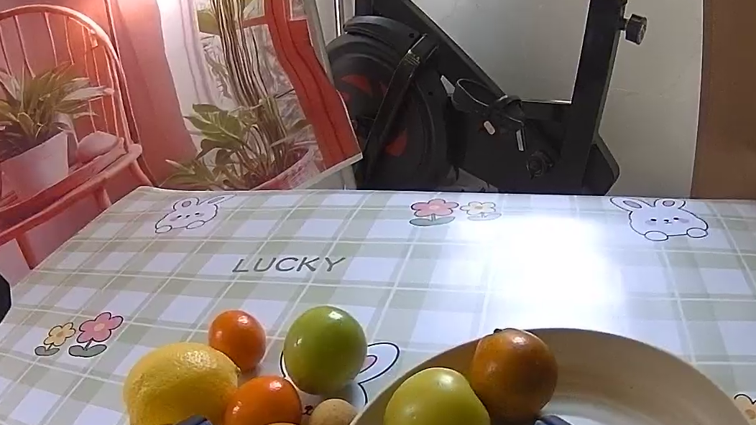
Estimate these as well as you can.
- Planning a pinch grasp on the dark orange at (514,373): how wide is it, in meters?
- 0.043 m
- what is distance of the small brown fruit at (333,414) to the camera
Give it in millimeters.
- 254 mm
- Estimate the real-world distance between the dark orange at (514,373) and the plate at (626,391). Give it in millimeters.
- 65 mm
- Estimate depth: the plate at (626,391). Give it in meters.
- 0.245 m
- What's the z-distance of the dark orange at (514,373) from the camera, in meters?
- 0.236 m
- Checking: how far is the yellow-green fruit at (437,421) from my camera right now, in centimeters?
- 21.7 cm
